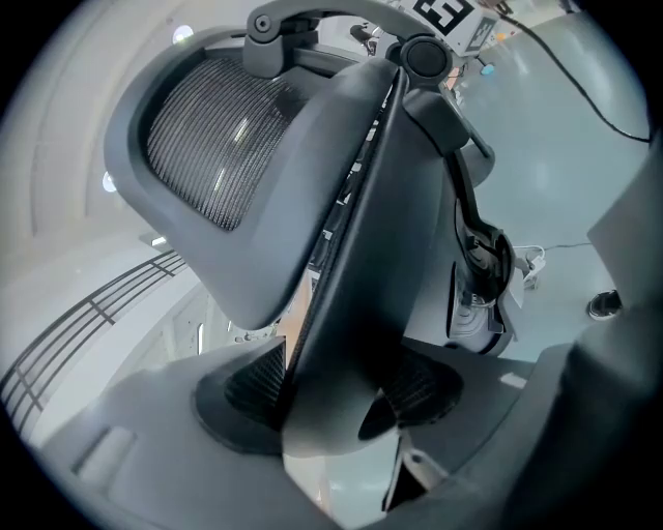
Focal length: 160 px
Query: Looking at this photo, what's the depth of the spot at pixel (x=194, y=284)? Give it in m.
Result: About 2.10 metres from the camera.
